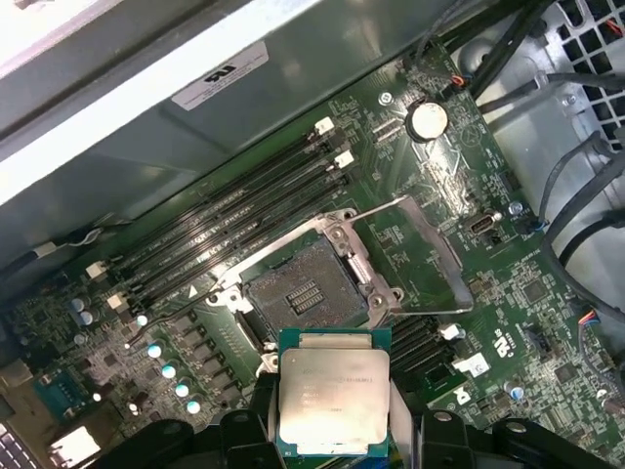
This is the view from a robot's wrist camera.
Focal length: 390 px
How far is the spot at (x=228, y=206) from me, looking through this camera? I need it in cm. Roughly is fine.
22 centimeters

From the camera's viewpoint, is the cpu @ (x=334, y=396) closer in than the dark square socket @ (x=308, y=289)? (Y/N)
Y

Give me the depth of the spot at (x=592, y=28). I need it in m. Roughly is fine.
0.21 meters

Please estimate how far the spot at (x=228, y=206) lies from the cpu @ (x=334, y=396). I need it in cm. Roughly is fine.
12 centimeters

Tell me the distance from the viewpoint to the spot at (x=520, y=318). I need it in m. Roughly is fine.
0.24 meters

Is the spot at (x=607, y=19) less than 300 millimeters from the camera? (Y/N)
Y

